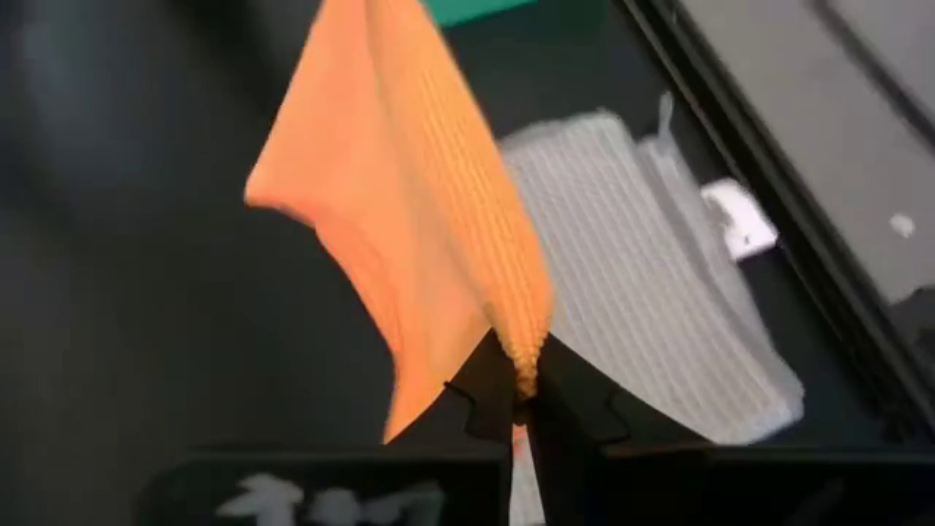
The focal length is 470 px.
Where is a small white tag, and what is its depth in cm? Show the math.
Location: (751, 234)
Endpoints: (722, 179), (759, 253)
Apparent size = sqrt((759 - 722)^2 + (253 - 179)^2) = 83 px
Real size: about 5.1 cm
Depth = focal length * real size / apparent size = 470 * 5.1 / 83 = 28.9 cm
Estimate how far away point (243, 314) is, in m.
0.280
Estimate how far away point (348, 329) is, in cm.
27.5
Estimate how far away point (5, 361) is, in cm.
27.7
